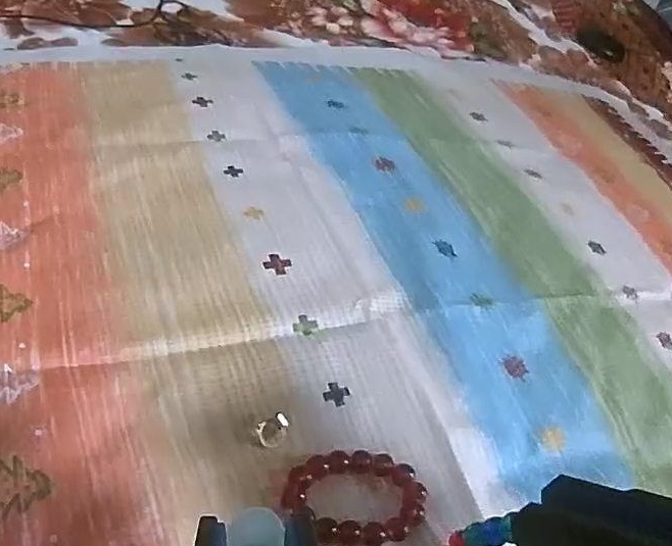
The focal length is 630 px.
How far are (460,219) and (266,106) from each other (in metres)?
0.219

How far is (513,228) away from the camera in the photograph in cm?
55.1

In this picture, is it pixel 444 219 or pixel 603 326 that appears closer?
pixel 603 326

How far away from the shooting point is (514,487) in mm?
346

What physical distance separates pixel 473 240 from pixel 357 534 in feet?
0.951

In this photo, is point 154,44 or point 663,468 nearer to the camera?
point 663,468

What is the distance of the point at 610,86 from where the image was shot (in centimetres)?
97.0

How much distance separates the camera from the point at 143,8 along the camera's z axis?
2.371 ft

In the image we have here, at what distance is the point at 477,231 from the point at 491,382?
16.7cm

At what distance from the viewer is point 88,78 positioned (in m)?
0.577

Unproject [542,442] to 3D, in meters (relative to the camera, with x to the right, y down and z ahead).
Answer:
(0.135, 0.104, 0.379)

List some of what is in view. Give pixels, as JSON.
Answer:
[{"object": "small gold ring", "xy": [269, 429]}, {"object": "dark red bead bracelet", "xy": [352, 485]}]

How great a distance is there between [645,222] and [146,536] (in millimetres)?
617

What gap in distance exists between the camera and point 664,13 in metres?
1.167

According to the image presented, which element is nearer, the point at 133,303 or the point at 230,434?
the point at 230,434

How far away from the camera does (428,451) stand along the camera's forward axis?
35.0cm

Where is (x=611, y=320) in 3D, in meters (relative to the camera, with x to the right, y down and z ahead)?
(0.234, 0.032, 0.496)

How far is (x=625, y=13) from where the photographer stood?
1062 millimetres
